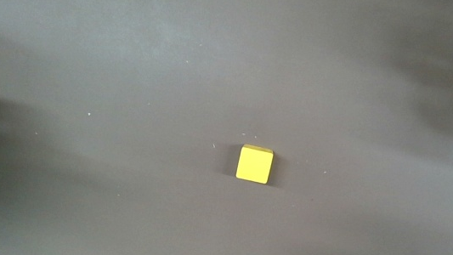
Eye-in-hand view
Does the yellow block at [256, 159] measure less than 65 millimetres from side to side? Yes.
